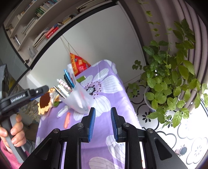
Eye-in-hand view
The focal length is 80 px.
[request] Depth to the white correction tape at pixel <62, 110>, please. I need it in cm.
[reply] 31.1
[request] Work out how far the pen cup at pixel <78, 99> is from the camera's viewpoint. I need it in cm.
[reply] 20.8
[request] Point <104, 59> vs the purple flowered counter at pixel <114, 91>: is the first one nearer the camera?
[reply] No.
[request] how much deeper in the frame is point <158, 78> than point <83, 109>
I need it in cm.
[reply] 9.2
